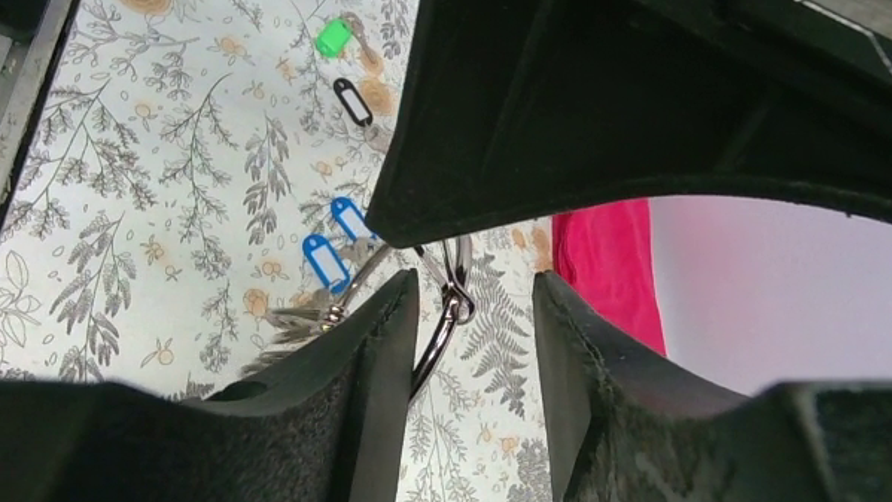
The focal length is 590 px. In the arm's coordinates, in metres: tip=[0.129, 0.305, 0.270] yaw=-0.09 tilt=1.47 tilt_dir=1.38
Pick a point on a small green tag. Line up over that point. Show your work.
Small green tag: at (334, 37)
Where the gripper would land: (138, 427)
Offset right in the picture ~ 0.065 m
Offset up in the picture ~ 0.342 m
Picture right, in the arm's axes = (cos(yaw), sin(yaw)) = (cos(-0.09), sin(-0.09)) = (0.996, -0.090)
Picture up, in the arm's axes = (-sin(yaw), cos(yaw)) = (0.090, 0.996)
Move = offset right * picture right + offset up * picture up = 0.065 * (0.996, -0.090) + 0.342 * (0.090, 0.996) = (0.096, 0.335) m
New position = tip + move = (0.129, 0.305) + (0.096, 0.335) = (0.225, 0.640) m
Length of the move = sqrt(0.096**2 + 0.335**2) = 0.348 m
Already lined up (within 0.02 m)? 0.348 >= 0.02, so no
